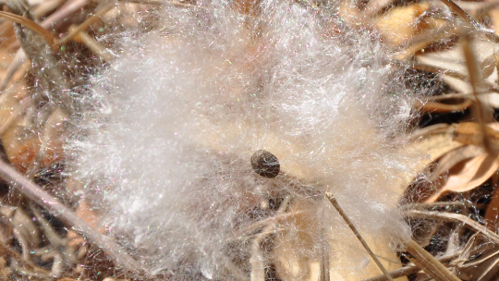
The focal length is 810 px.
Camera distance of the cotton-like white fluff ball?

I'd estimate 12.9 centimetres.

